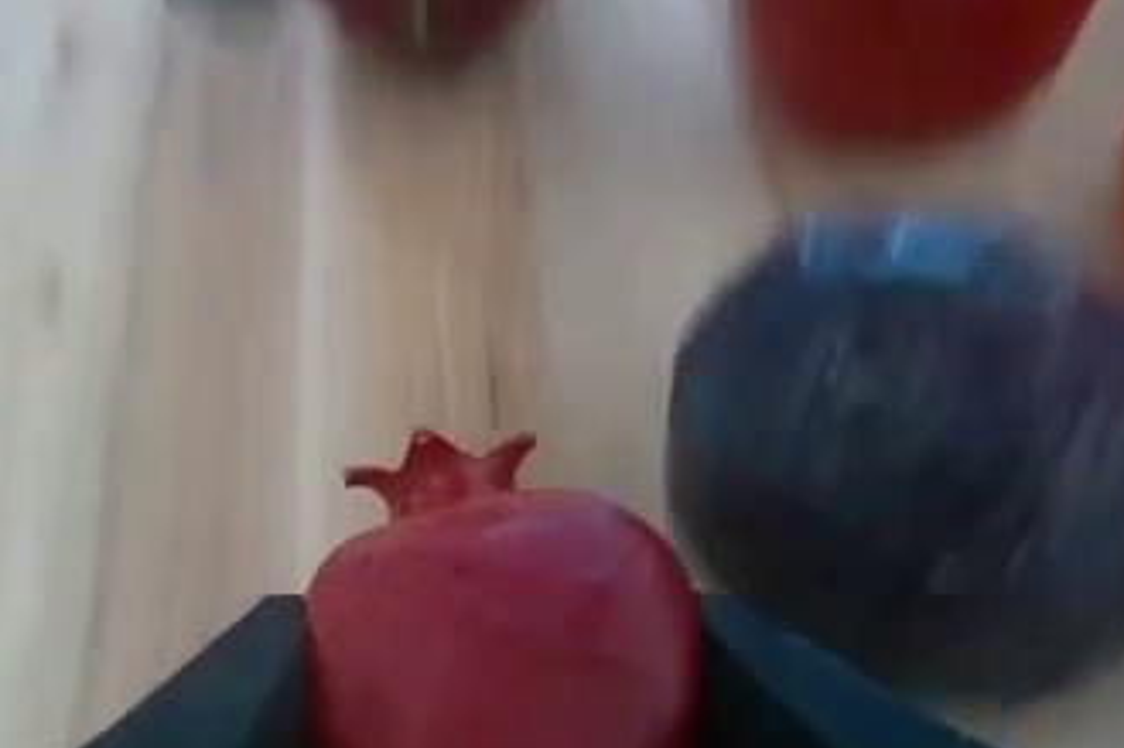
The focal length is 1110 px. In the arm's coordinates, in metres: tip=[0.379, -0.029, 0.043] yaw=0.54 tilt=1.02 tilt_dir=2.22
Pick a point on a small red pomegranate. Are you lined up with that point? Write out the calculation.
Small red pomegranate: pixel (503, 725)
Where the gripper would land if it went straight down: (509, 649)
Error right in the image ≈ 0.000 m
Error up in the image ≈ -0.015 m
Image right, in the arm's axes = (cos(yaw), sin(yaw)) = (cos(0.54), sin(0.54)) = (0.858, 0.514)
Image up, in the arm's axes = (-sin(yaw), cos(yaw)) = (-0.514, 0.858)
Move = error right × image right + error up × image up = 0.000 × (0.858, 0.514) + (-0.015) × (-0.514, 0.858) = (0.008, -0.013) m
Goal = tip + move = (0.379, -0.029) + (0.008, -0.013) = (0.387, -0.042) m
Distance to move = √(0.008² + (-0.013)²) = 0.015 m
Lined up (within 0.02 m)? 0.015 < 0.02, so yes
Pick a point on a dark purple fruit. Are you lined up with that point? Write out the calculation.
Dark purple fruit: pixel (944, 445)
Where the gripper would land if it went straight down: (509, 649)
Error right in the image ≈ 0.048 m
Error up in the image ≈ 0.022 m
Image right, in the arm's axes = (cos(yaw), sin(yaw)) = (cos(0.54), sin(0.54)) = (0.858, 0.514)
Image up, in the arm's axes = (-sin(yaw), cos(yaw)) = (-0.514, 0.858)
Move = error right × image right + error up × image up = 0.048 × (0.858, 0.514) + 0.022 × (-0.514, 0.858) = (0.030, 0.044) m
Goal = tip + move = (0.379, -0.029) + (0.030, 0.044) = (0.409, 0.015) m
Distance to move = √(0.030² + 0.044²) = 0.053 m
Lined up (within 0.02 m)? 0.053 ≥ 0.02, so no
